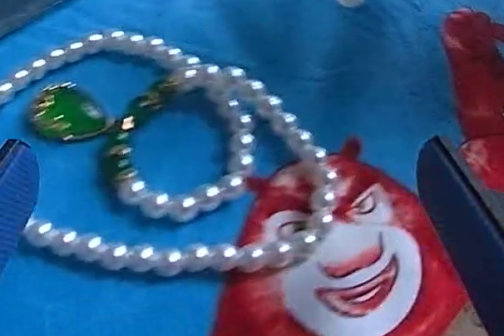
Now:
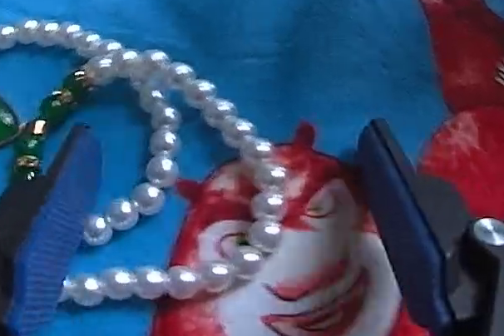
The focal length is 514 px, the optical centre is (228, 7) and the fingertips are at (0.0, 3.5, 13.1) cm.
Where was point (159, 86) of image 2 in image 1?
[234, 98]
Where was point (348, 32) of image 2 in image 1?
[385, 65]
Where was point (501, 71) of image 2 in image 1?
out of view
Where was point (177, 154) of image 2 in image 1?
[253, 153]
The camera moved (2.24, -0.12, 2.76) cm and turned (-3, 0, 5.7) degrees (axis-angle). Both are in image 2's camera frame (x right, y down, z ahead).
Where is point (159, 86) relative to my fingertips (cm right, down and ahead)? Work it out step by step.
Same point in image 1: (234, 98)
Lens distortion: small
Corrected for the turn = (234, 98) rotated by (3, 0, -5.7) degrees = (242, 69)
Disparity in x = 242 − 159 = 83 px
Pixels from centre = 242 − 228 = 14 px
Depth = (focal length × move right − pixels from centre × move ahead) / disparity = (514 × 2.24 − 14 × 2.76) / 83 = (1151.36 − 38.64) / 83 = 1112.72 / 83 = 13.4 cm
Right of the camera = (x − centre x) × depth / focal length = (159 − 228) × 13.4 / 514 = -1.8 cm
Down from the camera = (y − centre y) × depth / focal length = (86 − 7) × 13.4 / 514 = 2.1 cm
From the fingertips = (right, down, depth) − fingertips = (-1.8, 2.1, 13.4) − (0.0, 3.5, 13.1) = (-1.8, -1.4, 0.3) cm
Between the fingers? maybe
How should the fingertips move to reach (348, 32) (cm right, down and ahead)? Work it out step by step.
Same point in image 1: (385, 65)
Lens distortion: too large to triangulate
Depth ≈ 15.0 cm
Right of the camera = (x − centre x) × depth / focal length = (348 − 228) × 15.0 / 514 = 3.5 cm
Down from the camera = (y − centre y) × depth / focal length = (32 − 7) × 15.0 / 514 = 0.7 cm
From the fingertips = (right, down, depth) − fingertips = (3.5, 0.7, 15.0) − (0.0, 3.5, 13.1) = (3.5, -2.8, 1.9) cm
Between the fingers? no
